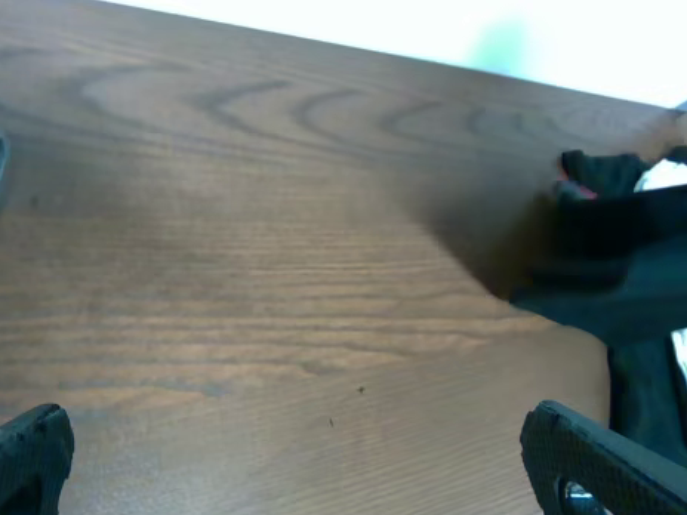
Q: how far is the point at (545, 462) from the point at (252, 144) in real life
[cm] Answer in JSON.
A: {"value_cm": 38.4}
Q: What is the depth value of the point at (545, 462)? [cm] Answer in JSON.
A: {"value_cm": 9.3}
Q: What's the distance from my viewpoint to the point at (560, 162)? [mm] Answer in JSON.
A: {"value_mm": 674}
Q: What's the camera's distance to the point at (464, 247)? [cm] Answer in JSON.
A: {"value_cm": 51.6}
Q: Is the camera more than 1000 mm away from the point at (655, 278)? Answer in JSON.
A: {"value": false}
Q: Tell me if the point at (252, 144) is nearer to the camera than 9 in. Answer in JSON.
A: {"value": false}
